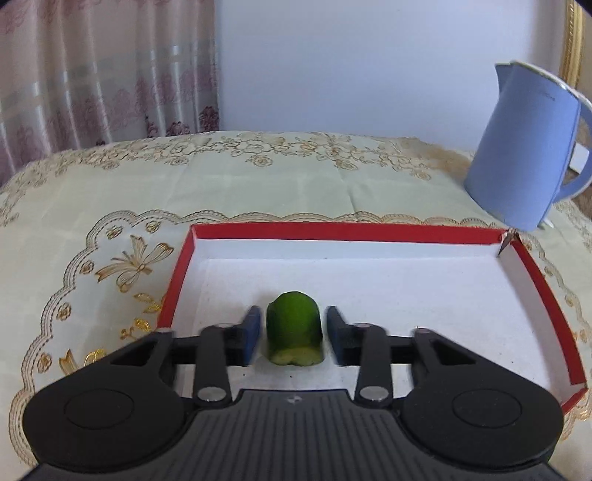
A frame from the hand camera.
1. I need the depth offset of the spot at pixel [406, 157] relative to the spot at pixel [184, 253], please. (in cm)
About 23.1cm further away.
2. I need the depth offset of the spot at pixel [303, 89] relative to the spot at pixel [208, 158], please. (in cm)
About 58.7cm further away.
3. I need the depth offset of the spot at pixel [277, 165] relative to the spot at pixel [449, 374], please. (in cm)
About 29.7cm further away.
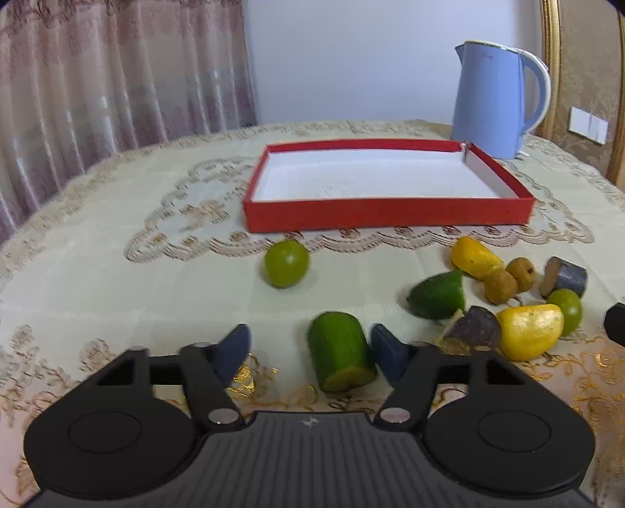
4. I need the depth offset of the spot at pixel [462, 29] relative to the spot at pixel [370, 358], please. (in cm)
About 64.5cm further away.
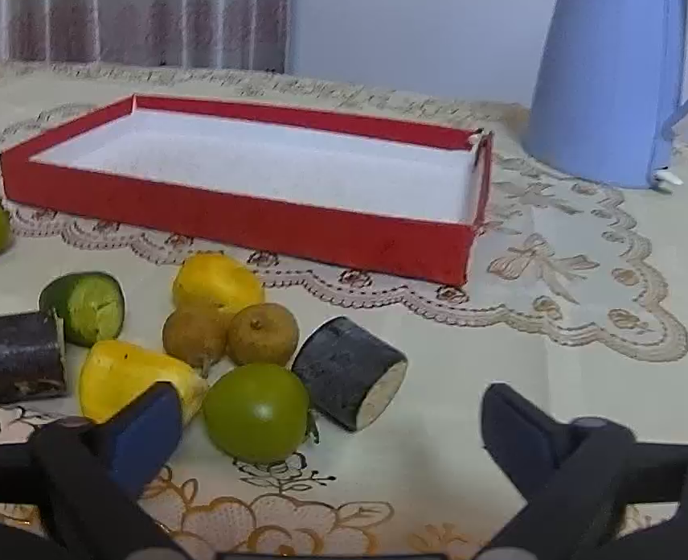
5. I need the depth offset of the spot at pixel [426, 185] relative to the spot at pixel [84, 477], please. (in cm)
About 36.3cm further away.
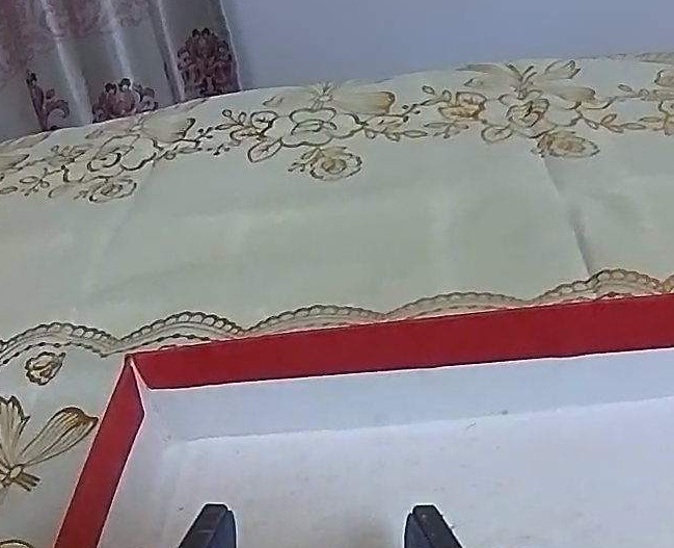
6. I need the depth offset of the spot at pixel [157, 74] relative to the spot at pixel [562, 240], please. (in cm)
About 83.9cm further away.
